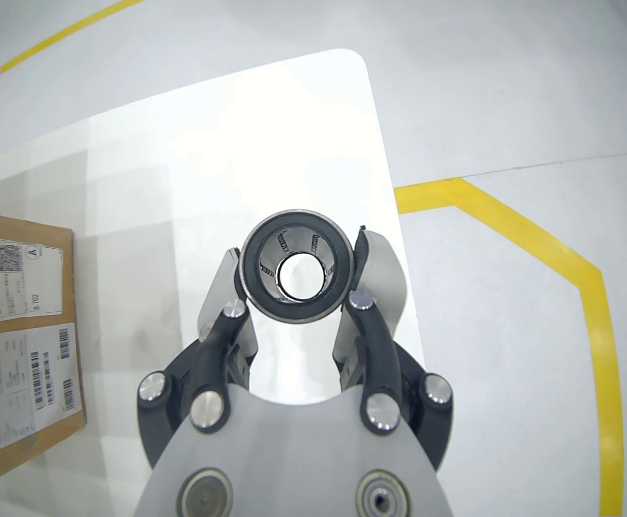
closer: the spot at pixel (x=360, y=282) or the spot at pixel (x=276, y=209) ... the spot at pixel (x=360, y=282)
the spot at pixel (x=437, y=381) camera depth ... 7 centimetres
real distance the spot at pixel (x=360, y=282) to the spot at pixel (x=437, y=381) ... 4 centimetres
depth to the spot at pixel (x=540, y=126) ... 81 centimetres
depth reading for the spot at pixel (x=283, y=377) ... 23 centimetres
